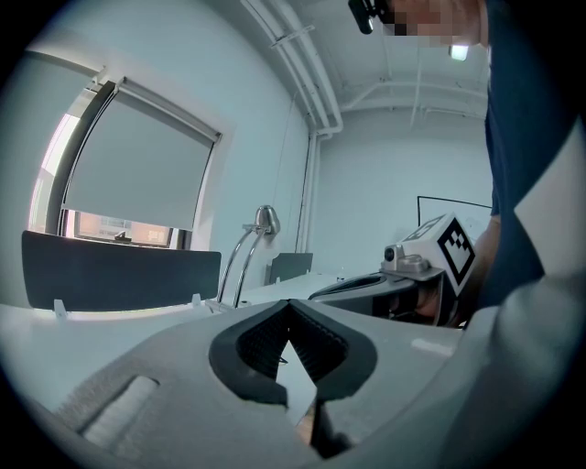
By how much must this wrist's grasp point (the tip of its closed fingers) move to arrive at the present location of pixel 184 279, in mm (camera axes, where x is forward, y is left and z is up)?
(367, 463, -142)

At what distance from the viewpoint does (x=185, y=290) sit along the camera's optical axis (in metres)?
0.478

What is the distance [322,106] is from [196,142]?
159.6cm

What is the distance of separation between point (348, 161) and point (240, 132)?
1.568 meters

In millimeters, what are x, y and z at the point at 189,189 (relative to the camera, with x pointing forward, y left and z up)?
(689, 619, 263)

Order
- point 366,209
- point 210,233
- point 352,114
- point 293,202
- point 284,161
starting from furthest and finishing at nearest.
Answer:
point 352,114
point 366,209
point 293,202
point 284,161
point 210,233

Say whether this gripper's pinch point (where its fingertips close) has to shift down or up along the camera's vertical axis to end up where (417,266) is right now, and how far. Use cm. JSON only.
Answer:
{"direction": "up", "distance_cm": 2.3}

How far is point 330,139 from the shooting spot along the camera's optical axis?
1925mm

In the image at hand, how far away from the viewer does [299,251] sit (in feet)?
5.268

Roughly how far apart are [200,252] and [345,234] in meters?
1.583

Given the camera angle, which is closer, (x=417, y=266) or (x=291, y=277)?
(x=417, y=266)

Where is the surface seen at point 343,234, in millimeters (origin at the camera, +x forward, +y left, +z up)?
(1702, -646, -21)

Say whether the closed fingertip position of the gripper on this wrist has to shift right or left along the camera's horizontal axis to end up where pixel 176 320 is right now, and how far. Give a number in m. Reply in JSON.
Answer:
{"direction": "left", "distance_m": 0.451}

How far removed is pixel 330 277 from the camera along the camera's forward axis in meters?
1.545

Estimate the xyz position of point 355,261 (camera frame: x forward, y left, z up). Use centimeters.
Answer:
(161.3, -77.7, -35.1)

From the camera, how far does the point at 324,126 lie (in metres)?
1.680

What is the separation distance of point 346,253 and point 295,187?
1018 mm

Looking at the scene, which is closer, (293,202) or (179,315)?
(179,315)

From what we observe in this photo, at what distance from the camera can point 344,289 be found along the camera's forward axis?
0.118 meters

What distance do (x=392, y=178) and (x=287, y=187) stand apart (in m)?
1.413

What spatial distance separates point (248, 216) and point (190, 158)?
52.5 cm

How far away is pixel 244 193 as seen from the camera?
0.865 m

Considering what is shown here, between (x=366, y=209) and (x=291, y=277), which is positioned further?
(x=366, y=209)

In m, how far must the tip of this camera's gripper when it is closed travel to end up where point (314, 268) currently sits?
1.735

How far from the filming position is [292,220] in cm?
149.2

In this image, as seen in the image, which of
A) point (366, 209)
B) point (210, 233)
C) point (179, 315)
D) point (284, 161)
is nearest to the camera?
point (179, 315)

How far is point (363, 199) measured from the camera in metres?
1.660
